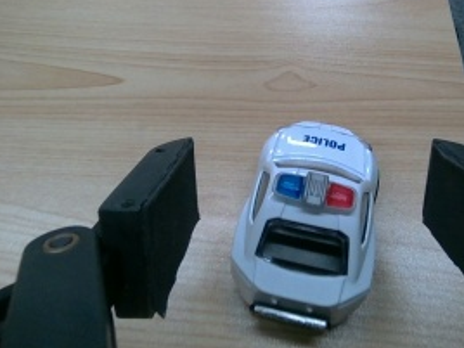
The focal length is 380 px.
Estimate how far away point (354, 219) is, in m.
0.10
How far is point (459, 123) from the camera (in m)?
0.15
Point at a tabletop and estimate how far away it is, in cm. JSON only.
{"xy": [127, 40], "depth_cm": 17.8}
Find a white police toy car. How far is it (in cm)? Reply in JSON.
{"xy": [307, 224], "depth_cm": 9.8}
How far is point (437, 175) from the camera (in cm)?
9.3
